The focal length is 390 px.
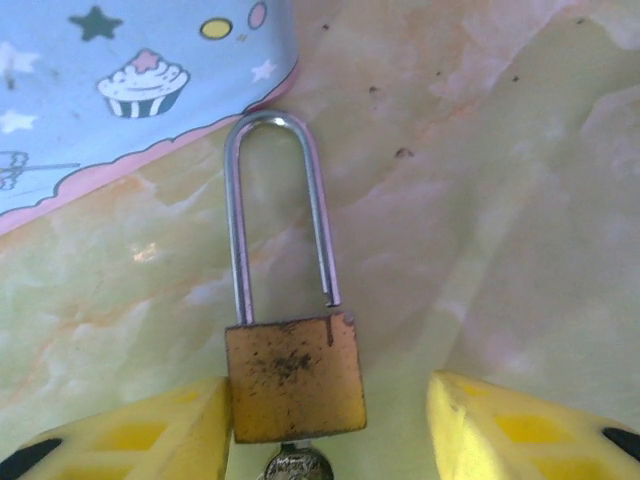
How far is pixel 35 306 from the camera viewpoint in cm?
10.0

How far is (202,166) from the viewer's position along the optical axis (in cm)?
10.4

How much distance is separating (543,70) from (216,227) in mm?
98

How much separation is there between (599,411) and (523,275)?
0.04 m

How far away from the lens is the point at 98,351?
99 mm

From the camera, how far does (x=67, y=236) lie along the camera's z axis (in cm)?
10.2

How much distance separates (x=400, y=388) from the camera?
0.10 meters

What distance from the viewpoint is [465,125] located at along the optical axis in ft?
0.34

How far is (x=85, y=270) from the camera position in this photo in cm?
10.1

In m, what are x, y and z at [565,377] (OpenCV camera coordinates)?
(0.061, 0.034, 0.096)

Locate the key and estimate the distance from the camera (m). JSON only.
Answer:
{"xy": [298, 465], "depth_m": 0.089}

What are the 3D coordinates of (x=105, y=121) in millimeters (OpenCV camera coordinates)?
(-45, -25, 80)

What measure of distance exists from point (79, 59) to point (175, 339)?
0.07 metres

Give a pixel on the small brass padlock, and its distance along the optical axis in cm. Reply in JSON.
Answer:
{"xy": [293, 375], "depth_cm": 8.5}

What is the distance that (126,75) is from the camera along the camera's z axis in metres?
0.07

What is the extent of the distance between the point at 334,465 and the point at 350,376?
0.090ft
